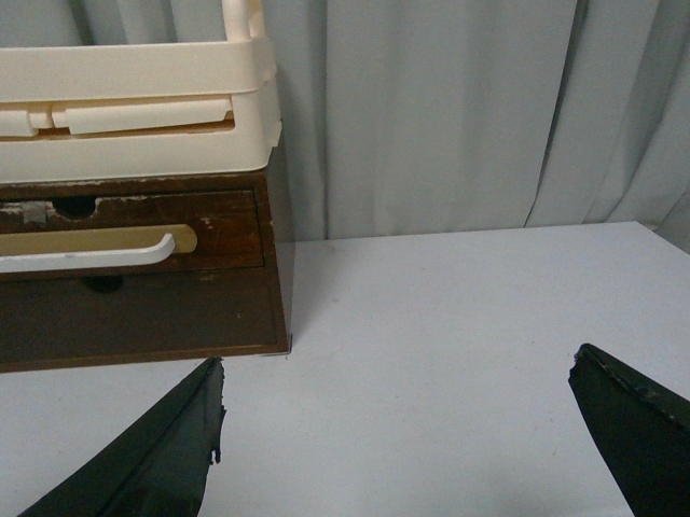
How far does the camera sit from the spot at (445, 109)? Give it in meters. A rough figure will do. Approximately 0.60 m.
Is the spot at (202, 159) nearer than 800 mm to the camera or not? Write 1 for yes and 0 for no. 1
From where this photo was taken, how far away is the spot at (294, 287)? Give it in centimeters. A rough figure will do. 62 cm from the camera.
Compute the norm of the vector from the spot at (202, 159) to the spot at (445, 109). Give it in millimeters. Just about 372 mm.
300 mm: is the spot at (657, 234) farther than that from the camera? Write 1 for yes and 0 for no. 1
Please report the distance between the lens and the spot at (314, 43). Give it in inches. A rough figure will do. 22 in.
